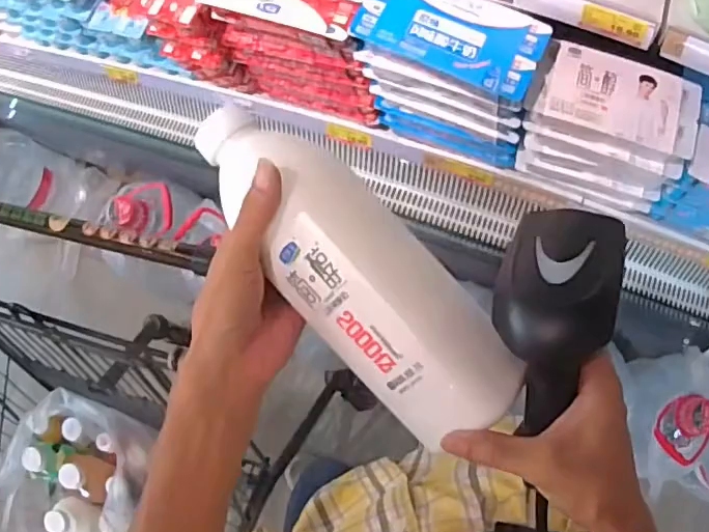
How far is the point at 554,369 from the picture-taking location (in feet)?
1.094

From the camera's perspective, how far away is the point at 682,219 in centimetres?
95.6

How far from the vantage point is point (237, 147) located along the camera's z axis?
1.265ft

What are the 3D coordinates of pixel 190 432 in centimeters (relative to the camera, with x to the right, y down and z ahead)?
(-9.8, 10.0, 36.5)

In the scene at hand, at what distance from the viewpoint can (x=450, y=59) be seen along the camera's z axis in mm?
789

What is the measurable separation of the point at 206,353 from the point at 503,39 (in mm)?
609

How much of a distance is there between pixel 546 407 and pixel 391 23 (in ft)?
2.030

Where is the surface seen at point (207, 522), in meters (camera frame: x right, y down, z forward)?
(-0.092, 0.162, 0.372)

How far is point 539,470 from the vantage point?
334mm

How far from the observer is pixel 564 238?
34.6cm

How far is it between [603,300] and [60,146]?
1.490 meters

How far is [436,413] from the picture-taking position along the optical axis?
36.0 centimetres

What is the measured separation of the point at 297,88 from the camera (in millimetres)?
1071

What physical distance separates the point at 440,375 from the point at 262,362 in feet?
0.344

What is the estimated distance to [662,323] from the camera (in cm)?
105.2

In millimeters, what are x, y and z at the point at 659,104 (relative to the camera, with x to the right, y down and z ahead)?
(424, -225, 794)
